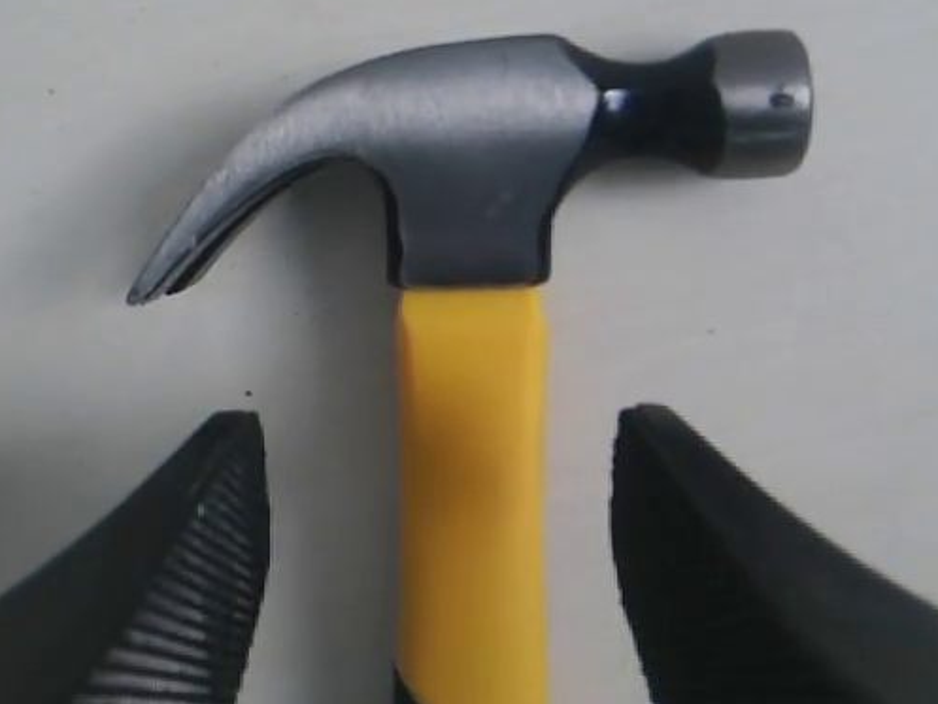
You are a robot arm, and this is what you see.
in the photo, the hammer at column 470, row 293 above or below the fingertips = above
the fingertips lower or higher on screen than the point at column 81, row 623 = higher
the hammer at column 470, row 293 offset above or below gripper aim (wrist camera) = 10 mm up
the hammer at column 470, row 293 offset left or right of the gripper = 5 mm right
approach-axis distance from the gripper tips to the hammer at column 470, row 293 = 34 mm
